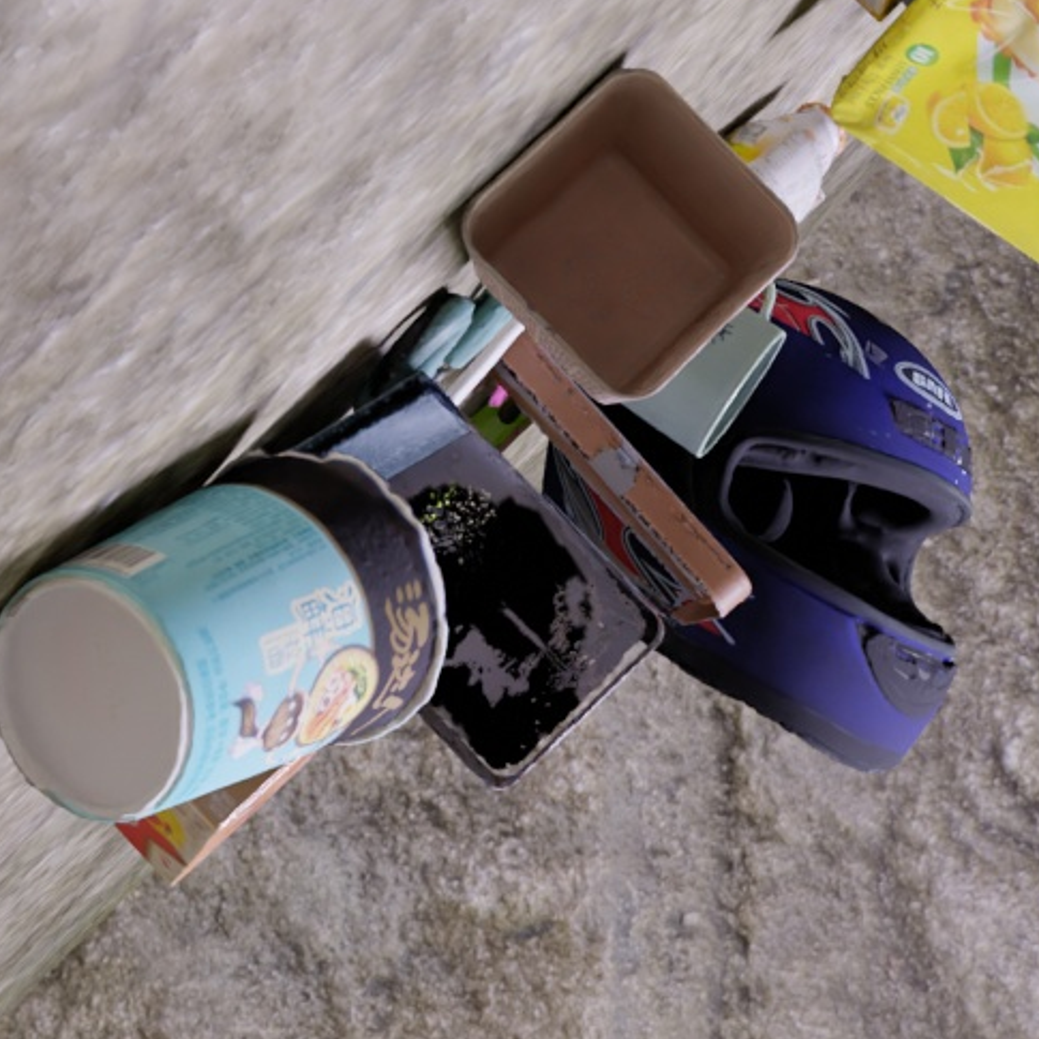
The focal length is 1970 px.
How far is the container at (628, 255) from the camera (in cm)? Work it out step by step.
Edges: (525, 330), (726, 142)
Physical span ≈ 10.0 cm
Span in the image = √((726 − 525)² + (330 − 142)²) = 275 px
Distance = focal length × physical span / span in the image = 1970 × 10.0 / 275 = 71.6 cm
